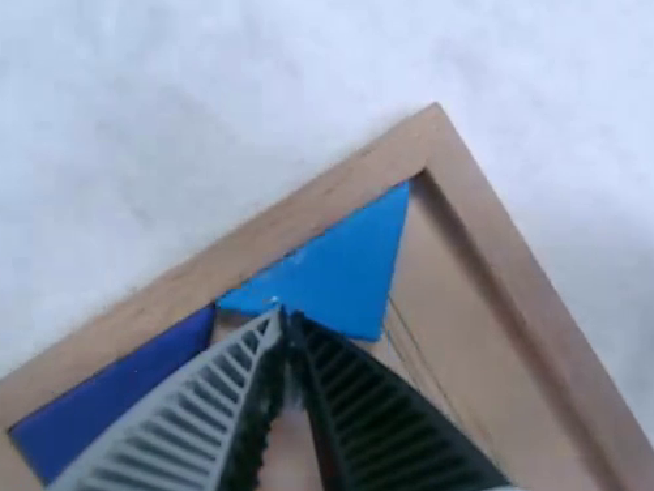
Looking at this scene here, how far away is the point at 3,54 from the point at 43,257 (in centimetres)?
4.7

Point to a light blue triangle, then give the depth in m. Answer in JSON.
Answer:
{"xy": [337, 269], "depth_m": 0.128}

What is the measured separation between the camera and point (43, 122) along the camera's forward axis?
133mm

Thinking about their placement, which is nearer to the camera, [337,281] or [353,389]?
[353,389]

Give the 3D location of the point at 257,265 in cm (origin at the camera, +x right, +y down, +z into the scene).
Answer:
(-1.5, 0.4, 12.8)

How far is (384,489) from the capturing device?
0.280ft

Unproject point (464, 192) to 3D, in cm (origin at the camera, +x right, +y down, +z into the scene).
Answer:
(3.0, -1.2, 13.0)

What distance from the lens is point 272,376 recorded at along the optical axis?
4.47 inches

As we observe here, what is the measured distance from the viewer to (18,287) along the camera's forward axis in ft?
0.441

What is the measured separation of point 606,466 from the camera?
13.8cm

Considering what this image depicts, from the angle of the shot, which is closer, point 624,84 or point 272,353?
point 272,353

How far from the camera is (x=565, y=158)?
0.451ft

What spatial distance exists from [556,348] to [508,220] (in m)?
0.031

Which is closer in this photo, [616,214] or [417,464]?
[417,464]

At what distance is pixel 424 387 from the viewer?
13.7cm

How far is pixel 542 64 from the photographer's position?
0.445ft

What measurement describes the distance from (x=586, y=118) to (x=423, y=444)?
8.8 centimetres

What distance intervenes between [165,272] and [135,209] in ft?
0.052
